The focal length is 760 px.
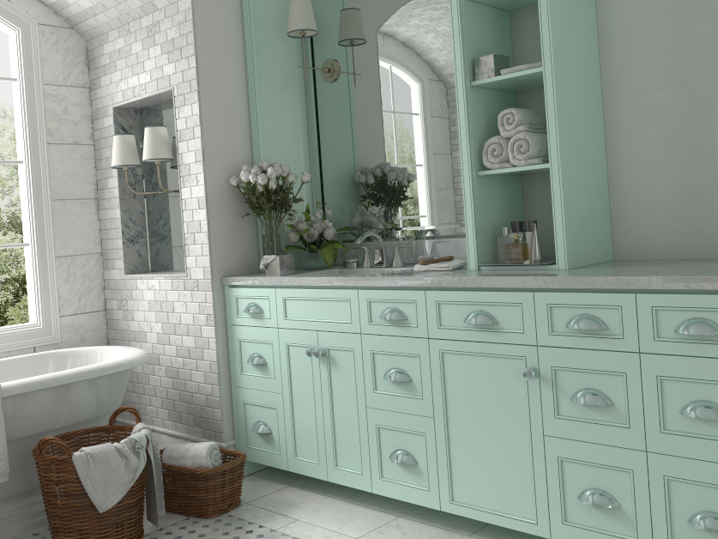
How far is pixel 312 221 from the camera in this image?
441 centimetres

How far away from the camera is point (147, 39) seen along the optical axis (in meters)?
4.52

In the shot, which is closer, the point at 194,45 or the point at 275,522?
the point at 275,522

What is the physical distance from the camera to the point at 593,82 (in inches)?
134

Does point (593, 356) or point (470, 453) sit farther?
point (470, 453)

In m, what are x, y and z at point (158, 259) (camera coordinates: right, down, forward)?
(-1.32, -0.07, 4.97)

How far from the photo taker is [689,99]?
3207mm

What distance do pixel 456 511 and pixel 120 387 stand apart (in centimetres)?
193

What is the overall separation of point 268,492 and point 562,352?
1931mm

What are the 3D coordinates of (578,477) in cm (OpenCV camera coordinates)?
(83, 79, 295)

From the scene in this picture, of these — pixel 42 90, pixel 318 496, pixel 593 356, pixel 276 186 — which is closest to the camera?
pixel 593 356

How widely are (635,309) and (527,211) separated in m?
1.16

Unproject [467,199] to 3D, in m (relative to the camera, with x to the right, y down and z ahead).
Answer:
(0.50, -0.32, 3.49)

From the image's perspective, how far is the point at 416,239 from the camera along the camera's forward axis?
14.0 feet

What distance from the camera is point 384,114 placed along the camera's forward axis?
434cm

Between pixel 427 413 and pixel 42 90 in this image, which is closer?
pixel 427 413

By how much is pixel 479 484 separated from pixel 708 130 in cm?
176

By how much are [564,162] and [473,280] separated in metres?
0.63

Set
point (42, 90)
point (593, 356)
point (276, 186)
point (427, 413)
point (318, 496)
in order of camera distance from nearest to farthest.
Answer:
point (593, 356) → point (427, 413) → point (318, 496) → point (276, 186) → point (42, 90)

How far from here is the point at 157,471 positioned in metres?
3.77

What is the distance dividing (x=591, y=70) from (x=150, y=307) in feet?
9.64

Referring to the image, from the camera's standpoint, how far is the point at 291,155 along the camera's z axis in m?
4.66

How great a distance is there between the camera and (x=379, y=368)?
3590 mm
